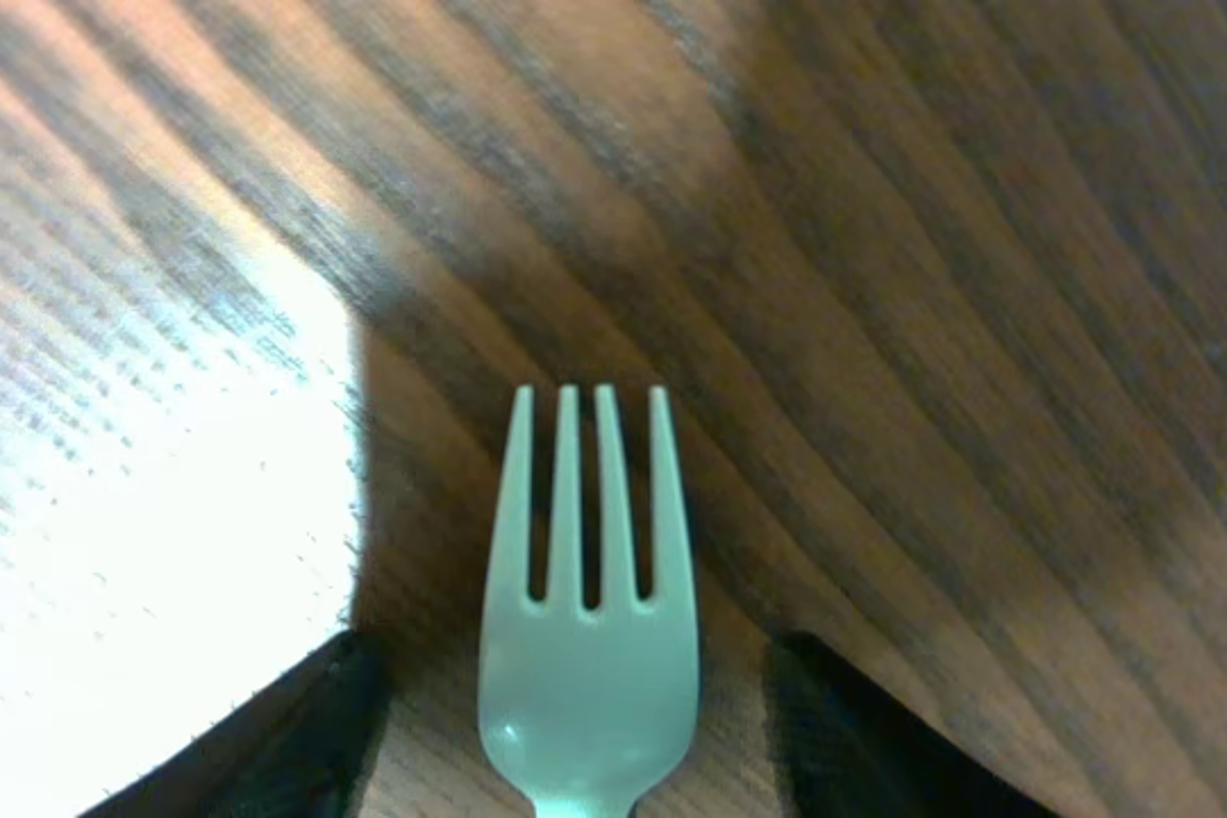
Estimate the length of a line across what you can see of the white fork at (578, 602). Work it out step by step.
Real size ~ 2.4 cm
Edges: (485, 602), (694, 602)
Size in pixels = 694 - 485 = 209 px
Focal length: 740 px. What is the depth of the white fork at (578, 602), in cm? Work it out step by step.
Distance = focal length * real size / size in pixels = 740 * 2.4 / 209 = 8.5 cm
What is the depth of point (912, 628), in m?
0.098
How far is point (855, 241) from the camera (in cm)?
8.3
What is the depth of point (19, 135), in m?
0.077
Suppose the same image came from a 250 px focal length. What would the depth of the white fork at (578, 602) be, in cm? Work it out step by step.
Distance = focal length * real size / size in pixels = 250 * 2.4 / 209 = 2.9 cm
